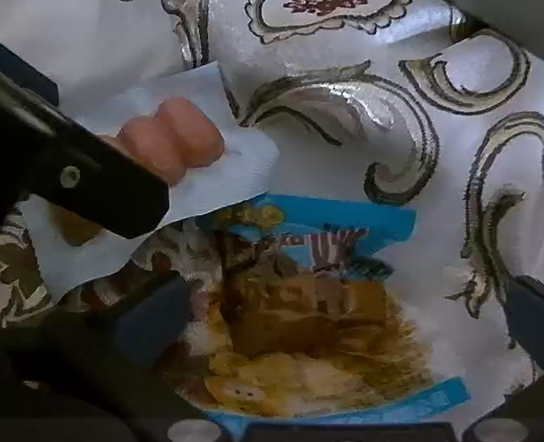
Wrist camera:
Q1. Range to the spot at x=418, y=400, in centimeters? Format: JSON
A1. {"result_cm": 13.5}

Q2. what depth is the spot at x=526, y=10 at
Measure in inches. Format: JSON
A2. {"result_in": 7.0}

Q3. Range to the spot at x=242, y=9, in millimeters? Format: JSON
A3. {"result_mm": 187}

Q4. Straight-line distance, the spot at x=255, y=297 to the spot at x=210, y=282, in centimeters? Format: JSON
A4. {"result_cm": 1.5}

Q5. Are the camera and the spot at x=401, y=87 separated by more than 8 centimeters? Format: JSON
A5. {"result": true}

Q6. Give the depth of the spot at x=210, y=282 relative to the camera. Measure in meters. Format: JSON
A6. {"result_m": 0.157}

